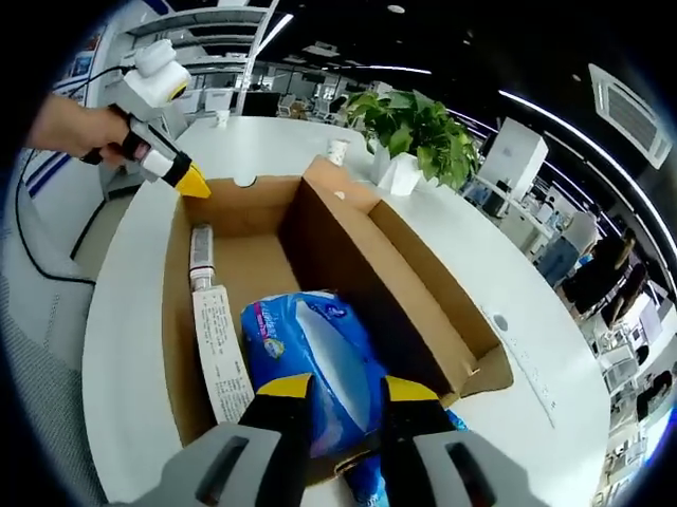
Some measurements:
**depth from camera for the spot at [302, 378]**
100 mm

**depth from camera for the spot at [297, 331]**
150 mm

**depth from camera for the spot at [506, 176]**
3663 mm

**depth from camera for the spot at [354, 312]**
185 mm

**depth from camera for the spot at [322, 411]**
112 mm

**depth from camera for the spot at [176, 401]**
72 mm

